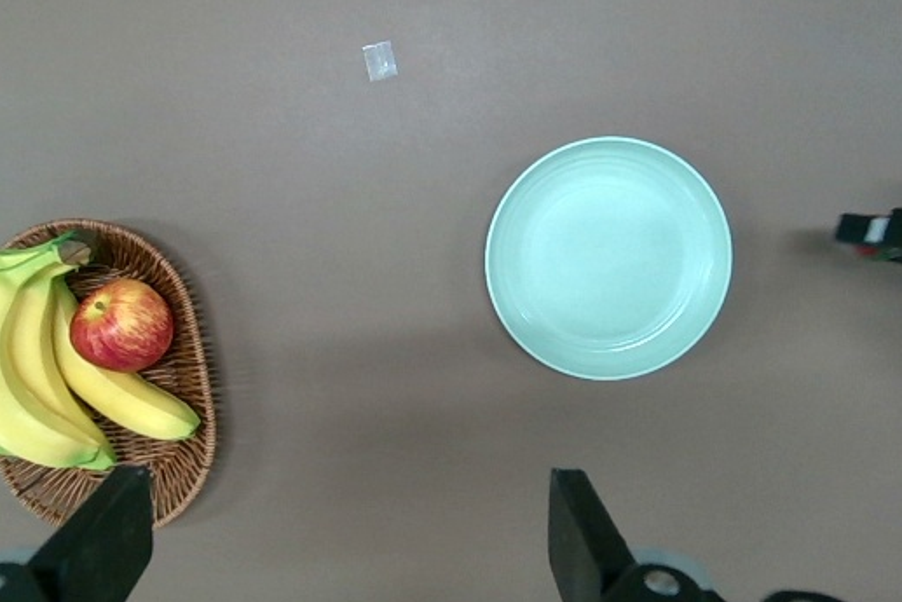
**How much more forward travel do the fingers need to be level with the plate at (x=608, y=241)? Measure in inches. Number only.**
15.8

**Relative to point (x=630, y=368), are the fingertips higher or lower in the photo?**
lower

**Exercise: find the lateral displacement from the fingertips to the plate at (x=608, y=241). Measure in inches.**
right: 7.4

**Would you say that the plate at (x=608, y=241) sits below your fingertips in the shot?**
no

